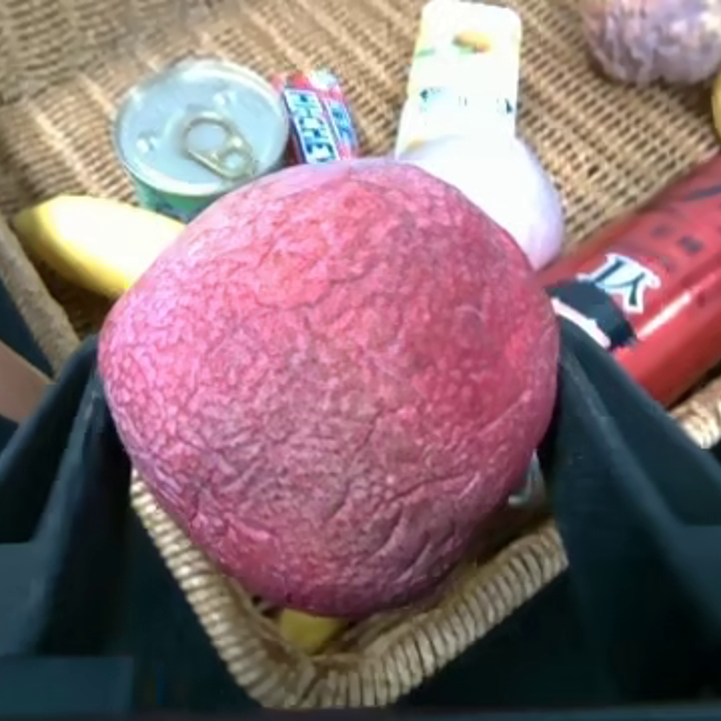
What's the grasp width for the round red ball in centimeters?
Answer:
Around 5.8 centimeters, I'd say.
I need to know which of the green tin and the round red ball is farther from the camera.
Answer:
Farther: the green tin
Find the real distance, not the image one, between the green tin seen at x=201, y=133 and the round red ball seen at x=333, y=381. Answer in centimeters.
Answer:
I'd say 17.6 centimeters.
